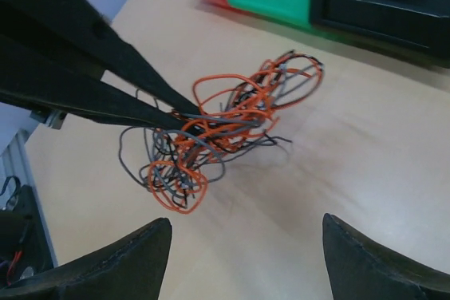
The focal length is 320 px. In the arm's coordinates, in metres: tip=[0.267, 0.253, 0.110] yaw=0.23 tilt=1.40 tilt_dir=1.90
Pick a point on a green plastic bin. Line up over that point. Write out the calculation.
Green plastic bin: at (288, 5)
Spot straight below the gripper: (315, 263)
Gap right in the image ≈ 0.017 m (measured in the arm's xy plane; from this camera angle, the point appears left of the landing spot)
Gap up in the image ≈ 0.205 m
Image right, in the arm's axes = (cos(yaw), sin(yaw)) = (cos(0.23), sin(0.23)) = (0.974, 0.228)
Image up, in the arm's axes = (-sin(yaw), cos(yaw)) = (-0.228, 0.974)
Move = gap right · image right + gap up · image up = 0.017 · (0.974, 0.228) + 0.205 · (-0.228, 0.974) = (-0.030, 0.204) m
New position = tip + move = (0.267, 0.253) + (-0.030, 0.204) = (0.237, 0.457) m
Length of the move = √((-0.030)² + 0.204²) = 0.206 m
Already lined up (within 0.02 m)? 0.206 ≥ 0.02, so no
